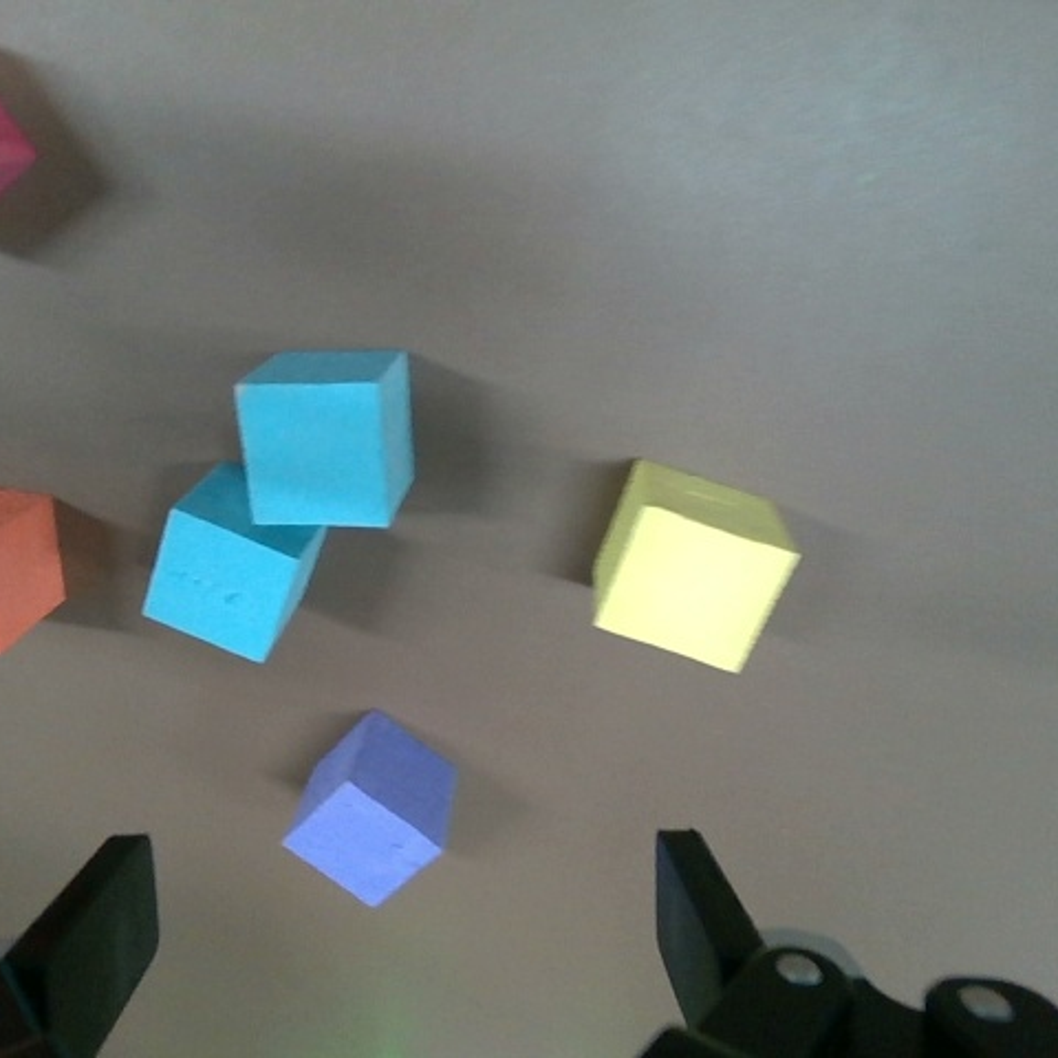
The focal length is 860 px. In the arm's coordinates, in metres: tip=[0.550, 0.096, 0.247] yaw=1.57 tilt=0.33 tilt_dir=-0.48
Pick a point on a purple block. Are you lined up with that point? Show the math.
Purple block: pixel (373, 807)
Spot straight below the gripper: (518, 446)
Offset right in the image ≈ -0.064 m
Offset up in the image ≈ -0.168 m
Image right, in the arm's axes = (cos(yaw), sin(yaw)) = (cos(1.57), sin(1.57)) = (0.001, 1.000)
Image up, in the arm's axes = (-sin(yaw), cos(yaw)) = (-1.000, 0.001)
Move = offset right × image right + offset up × image up = -0.064 × (0.001, 1.000) + (-0.168) × (-1.000, 0.001) = (0.168, -0.064) m
Goal = tip + move = (0.550, 0.096) + (0.168, -0.064) = (0.718, 0.032) m
Length of the move = √(0.168² + (-0.064)²) = 0.180 m
Lined up (within 0.02 m)? 0.180 ≥ 0.02, so no
